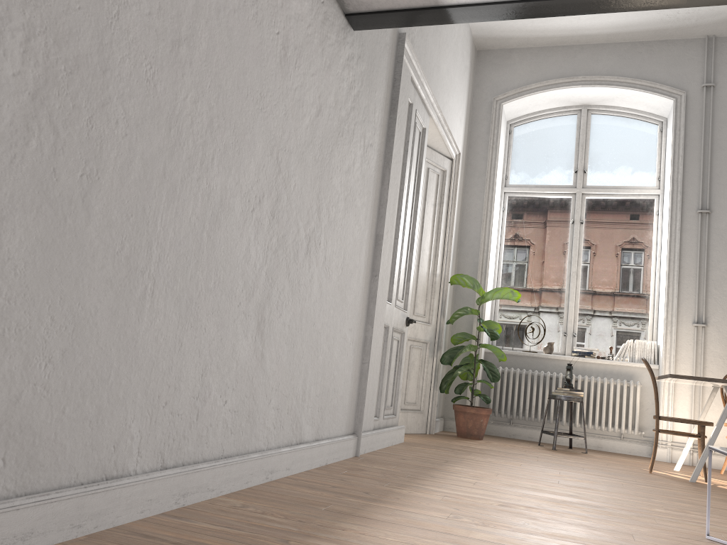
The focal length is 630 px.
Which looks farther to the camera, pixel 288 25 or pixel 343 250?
pixel 343 250

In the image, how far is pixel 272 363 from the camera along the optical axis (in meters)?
2.89

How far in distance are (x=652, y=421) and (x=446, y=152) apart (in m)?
3.48

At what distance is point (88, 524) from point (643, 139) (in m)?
7.10

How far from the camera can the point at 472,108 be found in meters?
7.36

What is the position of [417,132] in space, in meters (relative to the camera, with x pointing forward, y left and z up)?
(5.28, -0.46, 1.22)

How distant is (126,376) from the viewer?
1.95 m

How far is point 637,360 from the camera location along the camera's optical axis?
6.59m

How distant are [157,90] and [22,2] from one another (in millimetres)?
521

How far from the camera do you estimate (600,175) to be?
7277 mm

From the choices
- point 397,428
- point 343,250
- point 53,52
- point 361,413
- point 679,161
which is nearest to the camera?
point 53,52

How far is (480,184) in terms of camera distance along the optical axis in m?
7.18

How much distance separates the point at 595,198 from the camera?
7255 mm

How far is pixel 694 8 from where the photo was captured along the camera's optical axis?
246 inches

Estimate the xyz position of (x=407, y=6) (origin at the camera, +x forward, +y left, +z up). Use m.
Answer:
(3.32, -0.23, 1.43)

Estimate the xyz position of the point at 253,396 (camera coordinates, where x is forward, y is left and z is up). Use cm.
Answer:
(274, 48, -52)

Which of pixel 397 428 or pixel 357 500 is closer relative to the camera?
pixel 357 500

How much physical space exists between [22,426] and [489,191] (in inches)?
242

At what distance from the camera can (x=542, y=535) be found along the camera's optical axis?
2425mm

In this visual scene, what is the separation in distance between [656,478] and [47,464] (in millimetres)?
4364

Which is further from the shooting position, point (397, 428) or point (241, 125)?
point (397, 428)

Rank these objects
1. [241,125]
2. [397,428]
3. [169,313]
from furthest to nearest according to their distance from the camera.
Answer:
1. [397,428]
2. [241,125]
3. [169,313]

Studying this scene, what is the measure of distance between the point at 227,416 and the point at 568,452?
436 centimetres
